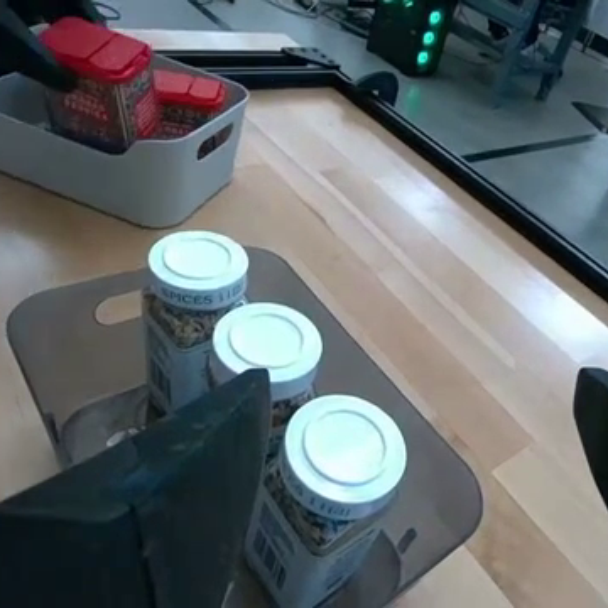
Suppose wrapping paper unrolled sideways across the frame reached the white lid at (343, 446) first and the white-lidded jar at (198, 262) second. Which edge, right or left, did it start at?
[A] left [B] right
[B]

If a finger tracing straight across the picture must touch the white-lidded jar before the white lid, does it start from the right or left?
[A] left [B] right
[A]

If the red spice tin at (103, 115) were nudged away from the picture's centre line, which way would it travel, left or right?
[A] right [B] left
[B]

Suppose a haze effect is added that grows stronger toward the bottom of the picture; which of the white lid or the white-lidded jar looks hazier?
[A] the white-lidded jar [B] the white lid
[B]

